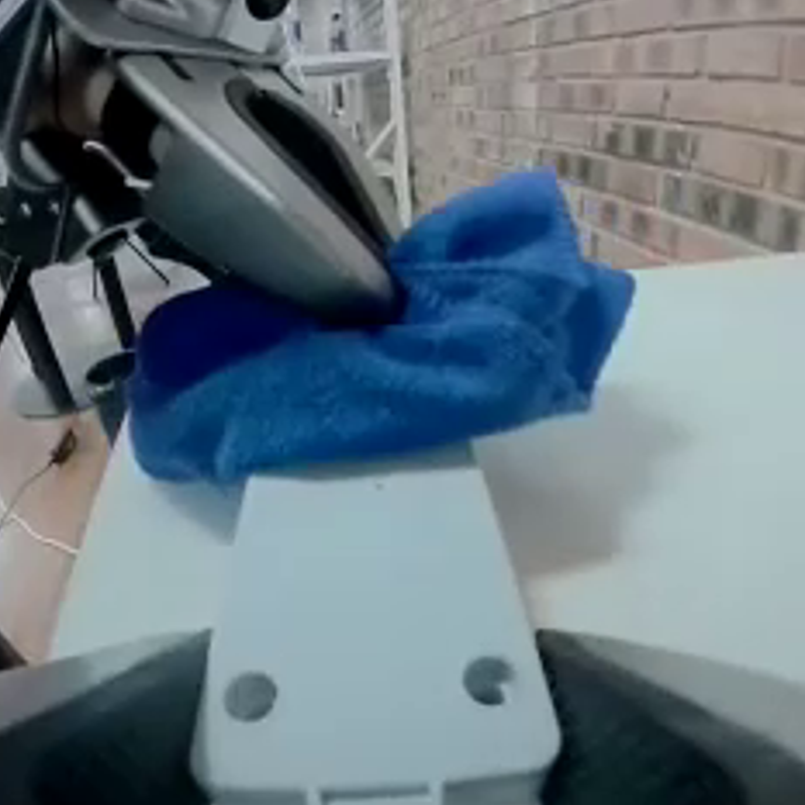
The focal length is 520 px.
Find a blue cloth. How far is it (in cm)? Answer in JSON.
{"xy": [509, 326], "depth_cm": 12.6}
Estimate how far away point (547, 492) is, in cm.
15.7
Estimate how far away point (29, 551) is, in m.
1.112
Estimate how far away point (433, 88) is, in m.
1.433
